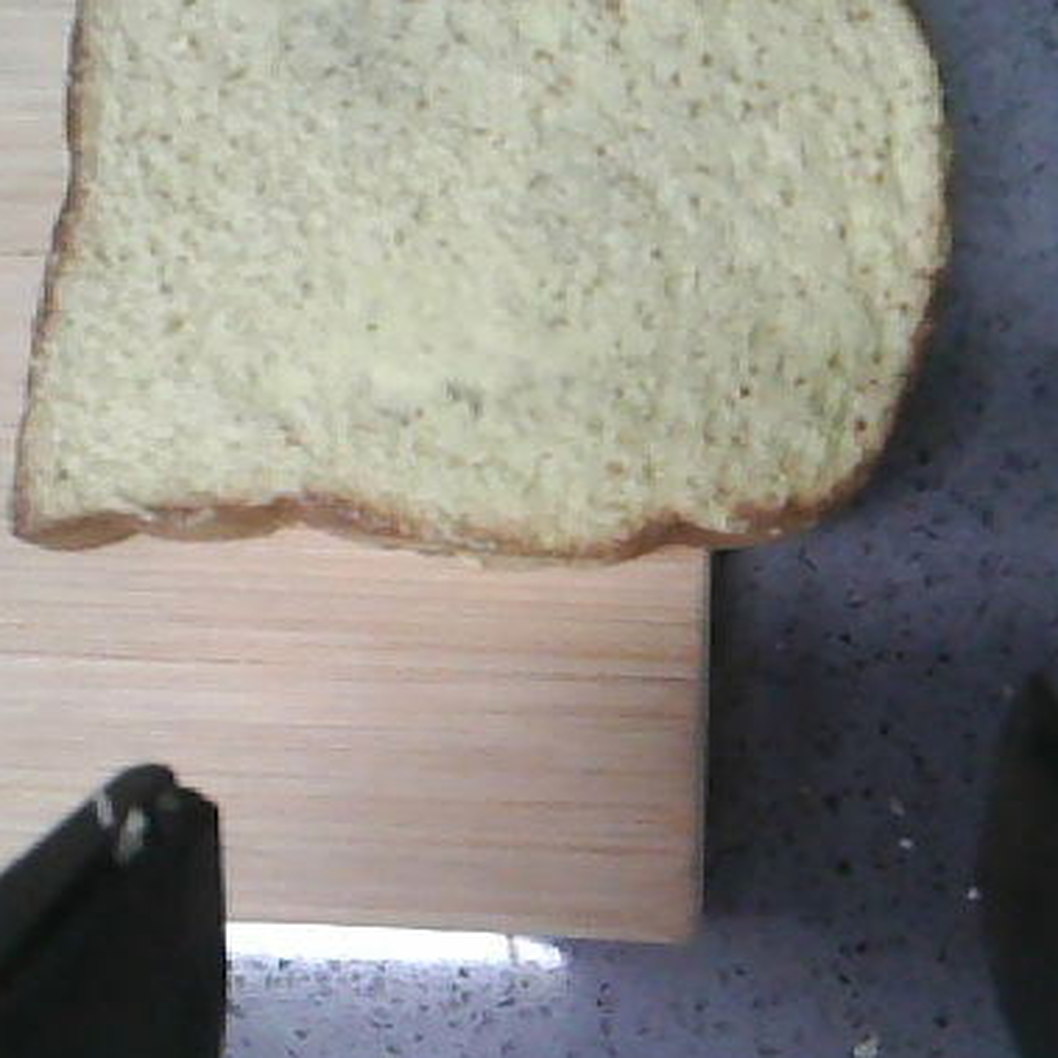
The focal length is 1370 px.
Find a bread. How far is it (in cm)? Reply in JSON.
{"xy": [503, 219], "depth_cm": 21.8}
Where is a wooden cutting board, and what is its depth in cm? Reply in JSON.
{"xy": [428, 741], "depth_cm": 22.3}
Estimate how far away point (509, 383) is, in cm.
21.4
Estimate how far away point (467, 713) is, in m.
0.223
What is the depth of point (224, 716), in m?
0.226
